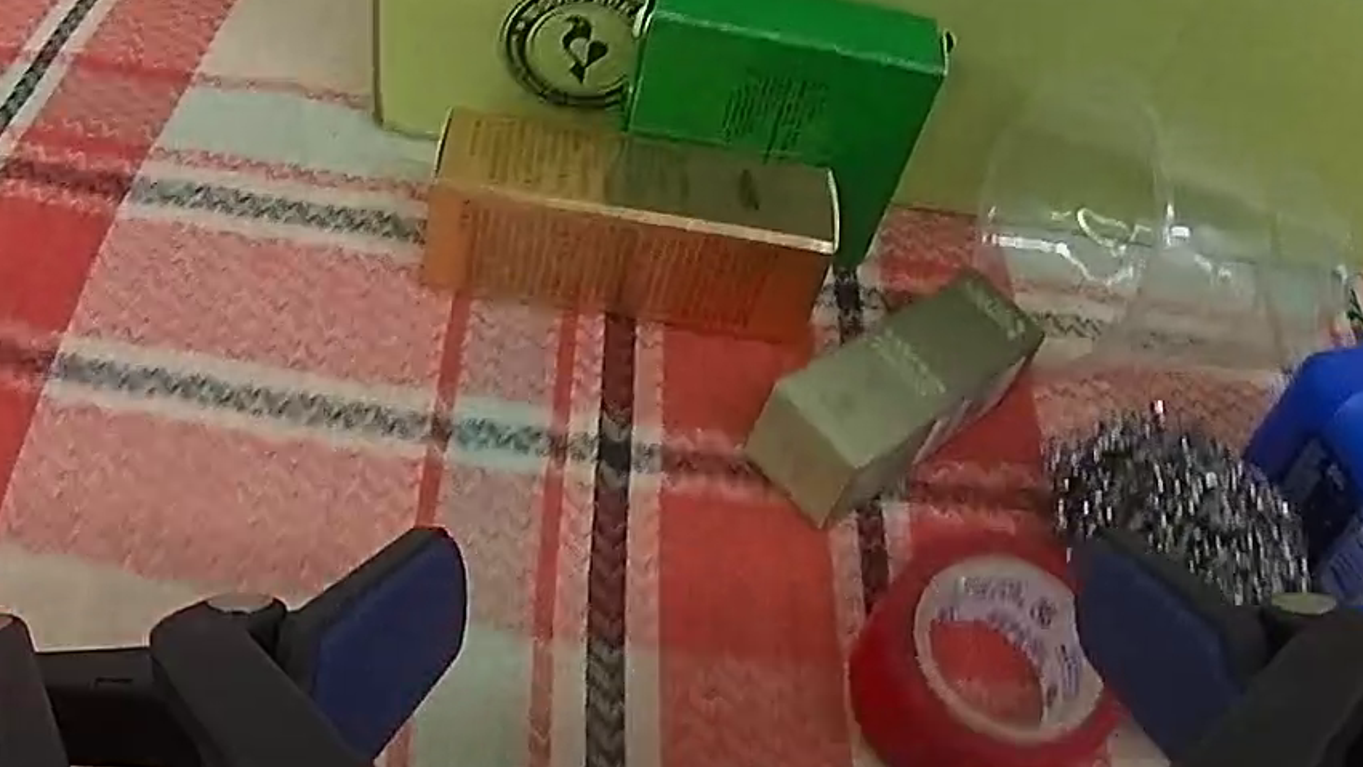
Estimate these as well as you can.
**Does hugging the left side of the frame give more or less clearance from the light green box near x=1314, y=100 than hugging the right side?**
More

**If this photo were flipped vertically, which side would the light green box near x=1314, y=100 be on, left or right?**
Right

